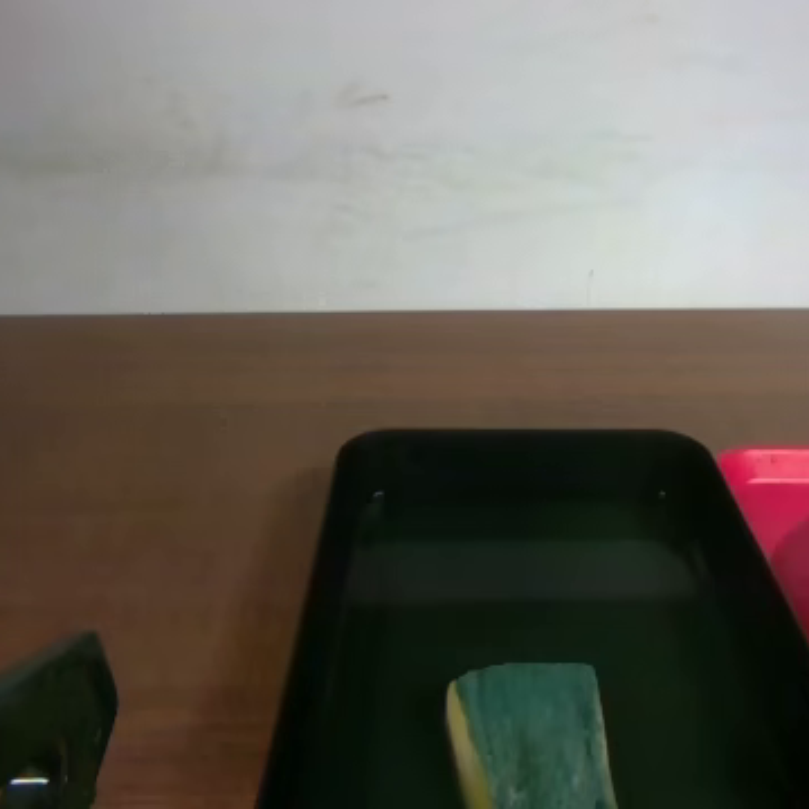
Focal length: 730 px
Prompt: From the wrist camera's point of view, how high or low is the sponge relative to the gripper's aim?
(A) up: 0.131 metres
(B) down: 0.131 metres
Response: B

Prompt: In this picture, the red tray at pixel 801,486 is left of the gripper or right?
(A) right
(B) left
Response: A

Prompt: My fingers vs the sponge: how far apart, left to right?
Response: right: 0.016 metres

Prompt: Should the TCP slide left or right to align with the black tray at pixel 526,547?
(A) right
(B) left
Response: A

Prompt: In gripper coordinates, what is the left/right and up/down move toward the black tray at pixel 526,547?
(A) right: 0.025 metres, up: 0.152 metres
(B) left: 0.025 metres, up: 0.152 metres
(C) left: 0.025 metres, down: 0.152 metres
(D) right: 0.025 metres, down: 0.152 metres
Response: D

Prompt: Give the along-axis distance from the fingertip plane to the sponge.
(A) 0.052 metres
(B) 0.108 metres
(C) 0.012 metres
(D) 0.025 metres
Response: B

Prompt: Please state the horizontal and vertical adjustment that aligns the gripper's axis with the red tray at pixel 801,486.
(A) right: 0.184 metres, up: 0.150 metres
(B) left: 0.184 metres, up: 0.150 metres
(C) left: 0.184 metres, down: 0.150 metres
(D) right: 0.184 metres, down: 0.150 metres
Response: D

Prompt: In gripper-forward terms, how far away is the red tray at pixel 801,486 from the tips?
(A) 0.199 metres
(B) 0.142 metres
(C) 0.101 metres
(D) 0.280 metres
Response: D

